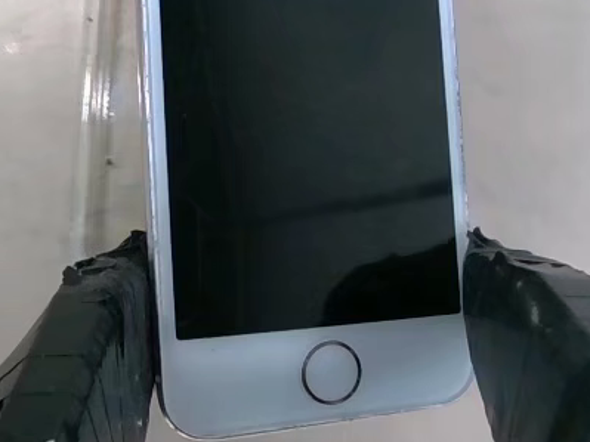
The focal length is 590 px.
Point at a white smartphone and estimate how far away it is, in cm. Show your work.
Position in the image: (297, 101)
Endpoints: (150, 153), (460, 142)
Size in the image = √((460 − 150)² + (153 − 142)²) = 310 px
Actual size ≈ 5.3 cm
Distance from the camera = focal length × actual size / size in the image = 590 × 5.3 / 310 = 10.1 cm
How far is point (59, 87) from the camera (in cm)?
11.3
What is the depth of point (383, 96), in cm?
9.8
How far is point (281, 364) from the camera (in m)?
0.094
